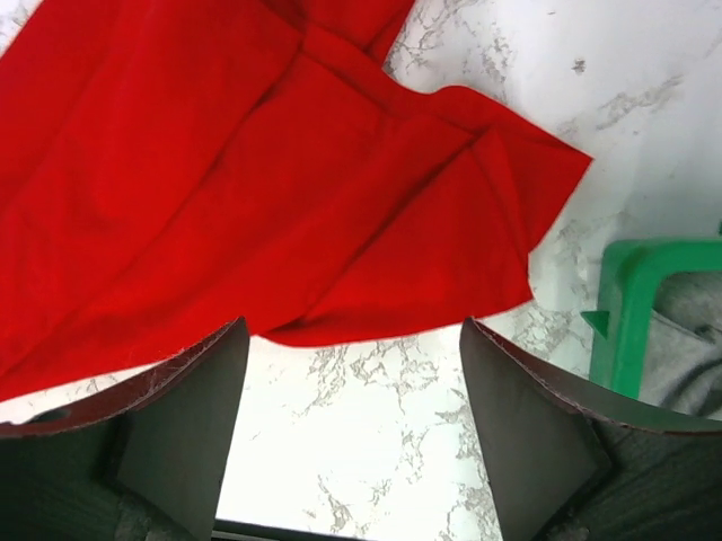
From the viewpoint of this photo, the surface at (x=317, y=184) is 210 millimeters away.
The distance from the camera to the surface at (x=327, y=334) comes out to 234 millimeters.
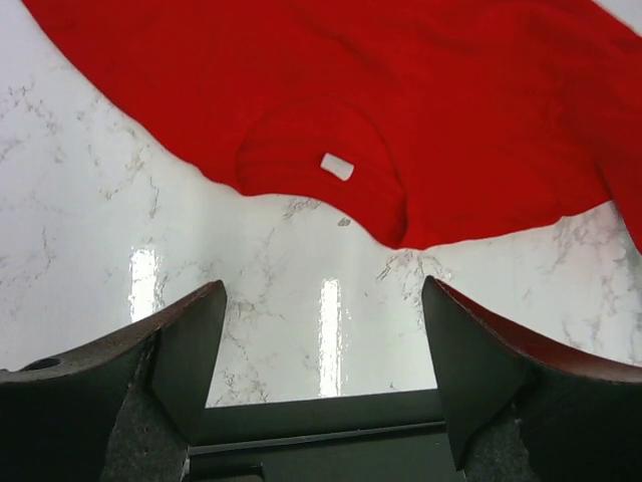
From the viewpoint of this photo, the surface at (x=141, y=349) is 85 millimeters away.
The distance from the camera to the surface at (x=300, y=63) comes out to 312 millimeters.
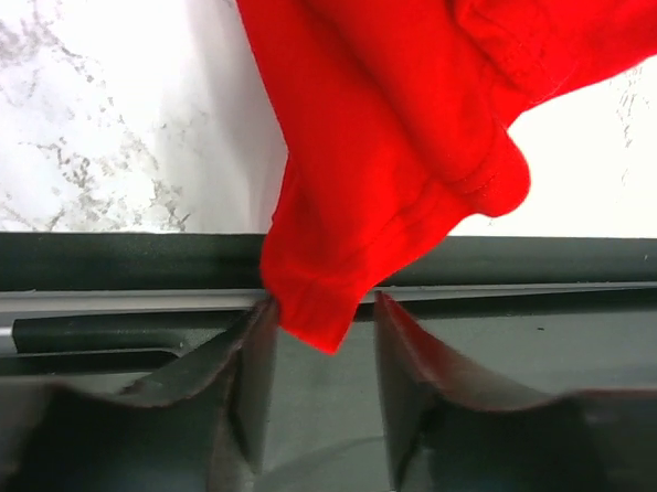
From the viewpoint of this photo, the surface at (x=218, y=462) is 69 millimeters away.
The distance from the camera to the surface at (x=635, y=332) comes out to 204 millimeters.
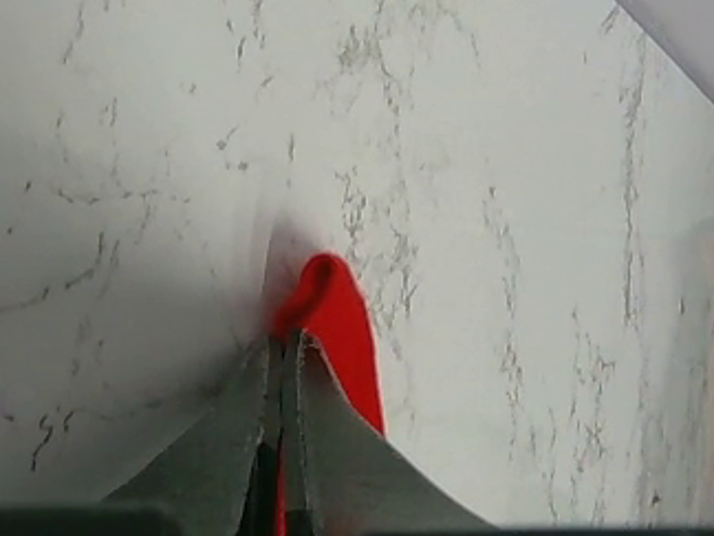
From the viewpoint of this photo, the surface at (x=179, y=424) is 139 millimeters away.
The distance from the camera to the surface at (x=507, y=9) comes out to 216 millimeters.
